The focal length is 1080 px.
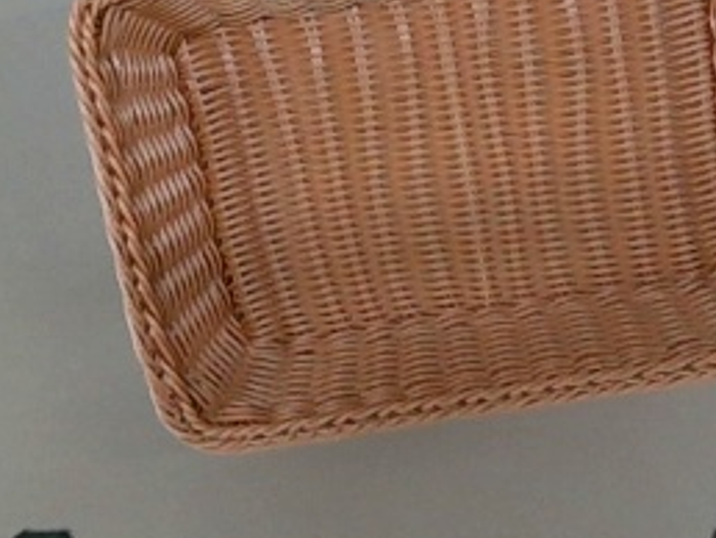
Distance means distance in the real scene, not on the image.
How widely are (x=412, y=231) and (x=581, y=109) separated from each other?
110 mm

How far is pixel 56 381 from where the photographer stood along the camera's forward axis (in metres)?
0.613

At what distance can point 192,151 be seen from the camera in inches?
22.26

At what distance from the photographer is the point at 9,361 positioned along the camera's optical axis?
24.11 inches

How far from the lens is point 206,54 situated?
1.818ft

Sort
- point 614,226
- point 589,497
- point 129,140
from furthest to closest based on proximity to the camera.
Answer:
point 589,497 > point 614,226 > point 129,140

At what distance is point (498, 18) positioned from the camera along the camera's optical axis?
0.537m

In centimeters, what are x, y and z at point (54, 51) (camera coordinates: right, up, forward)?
(-15.7, 11.4, 56.5)

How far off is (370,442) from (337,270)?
100 millimetres

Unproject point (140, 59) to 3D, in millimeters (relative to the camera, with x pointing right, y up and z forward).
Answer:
(-106, 103, 532)

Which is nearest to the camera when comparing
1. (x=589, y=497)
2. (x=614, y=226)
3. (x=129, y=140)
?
(x=129, y=140)

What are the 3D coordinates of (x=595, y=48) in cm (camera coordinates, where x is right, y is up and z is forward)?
(12.2, 11.3, 53.8)

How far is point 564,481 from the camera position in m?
0.606

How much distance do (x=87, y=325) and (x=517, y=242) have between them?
0.236 meters

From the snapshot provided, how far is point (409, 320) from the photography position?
23.00 inches

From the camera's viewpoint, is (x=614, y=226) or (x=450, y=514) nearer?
(x=614, y=226)

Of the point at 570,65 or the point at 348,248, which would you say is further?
the point at 348,248

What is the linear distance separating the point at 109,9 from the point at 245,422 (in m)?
0.212

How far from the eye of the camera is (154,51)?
1.767 ft

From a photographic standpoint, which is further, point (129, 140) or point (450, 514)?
point (450, 514)

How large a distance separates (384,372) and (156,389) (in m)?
0.112

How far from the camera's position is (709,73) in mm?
536

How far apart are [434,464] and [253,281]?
0.469 ft
